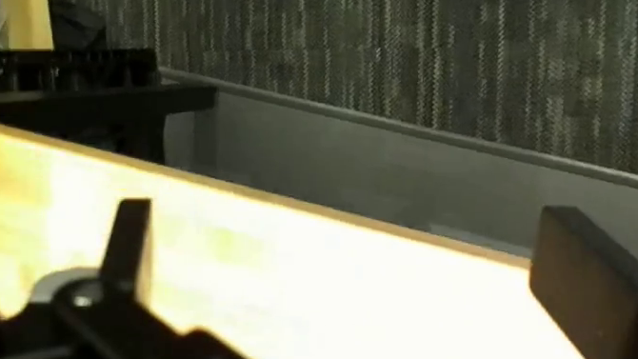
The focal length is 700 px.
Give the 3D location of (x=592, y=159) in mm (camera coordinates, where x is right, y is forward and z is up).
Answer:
(524, 1448, 41)

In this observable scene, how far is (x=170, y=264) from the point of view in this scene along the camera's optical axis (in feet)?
1.848

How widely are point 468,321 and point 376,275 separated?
0.069 m

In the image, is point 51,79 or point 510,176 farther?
point 510,176

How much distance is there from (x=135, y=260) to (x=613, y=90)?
4.705 feet

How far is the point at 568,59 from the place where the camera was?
1428 millimetres

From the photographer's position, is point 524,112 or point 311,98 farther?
point 311,98

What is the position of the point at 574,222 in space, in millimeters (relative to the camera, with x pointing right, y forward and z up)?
(53, 157, -9)

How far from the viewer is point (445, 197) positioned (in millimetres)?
1509

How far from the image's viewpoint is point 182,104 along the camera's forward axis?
1.452 meters

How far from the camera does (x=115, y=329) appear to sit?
0.336ft

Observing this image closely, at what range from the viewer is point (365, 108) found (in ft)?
5.074

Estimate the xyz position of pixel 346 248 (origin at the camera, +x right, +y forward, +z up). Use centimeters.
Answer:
(1.9, 52.7, -5.0)

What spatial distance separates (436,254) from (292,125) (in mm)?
1084

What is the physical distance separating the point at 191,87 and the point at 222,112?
132 millimetres

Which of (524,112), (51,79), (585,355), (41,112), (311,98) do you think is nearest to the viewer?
(585,355)

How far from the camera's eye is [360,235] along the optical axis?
0.524 metres

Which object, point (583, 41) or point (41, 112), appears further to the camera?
point (583, 41)

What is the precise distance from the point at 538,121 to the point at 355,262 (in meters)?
1.031

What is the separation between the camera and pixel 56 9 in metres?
1.675

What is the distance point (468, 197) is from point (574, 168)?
0.667 ft

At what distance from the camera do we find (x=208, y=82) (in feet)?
5.300

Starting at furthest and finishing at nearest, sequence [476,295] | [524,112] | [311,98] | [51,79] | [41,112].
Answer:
[311,98] → [524,112] → [51,79] → [41,112] → [476,295]
